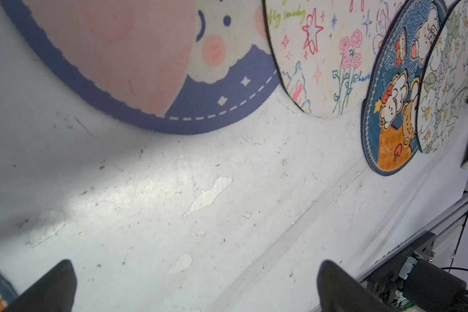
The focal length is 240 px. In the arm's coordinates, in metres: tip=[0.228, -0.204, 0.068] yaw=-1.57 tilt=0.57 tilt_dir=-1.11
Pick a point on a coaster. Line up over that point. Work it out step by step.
Coaster: pixel (390, 106)
Spot straight below the gripper: (157, 213)
Gap right in the image ≈ 0.248 m
Gap up in the image ≈ 0.044 m
Image right, in the arm's axes = (cos(yaw), sin(yaw)) = (cos(-1.57), sin(-1.57)) = (0.001, -1.000)
Image up, in the arm's axes = (-sin(yaw), cos(yaw)) = (1.000, 0.001)
Move = gap right * image right + gap up * image up = 0.248 * (0.001, -1.000) + 0.044 * (1.000, 0.001) = (0.044, -0.248) m
Goal = tip + move = (0.228, -0.204) + (0.044, -0.248) = (0.272, -0.452) m
Length of the move = sqrt(0.044^2 + (-0.248)^2) = 0.252 m
Lined up already (within 0.02 m)? 0.252 >= 0.02, so no
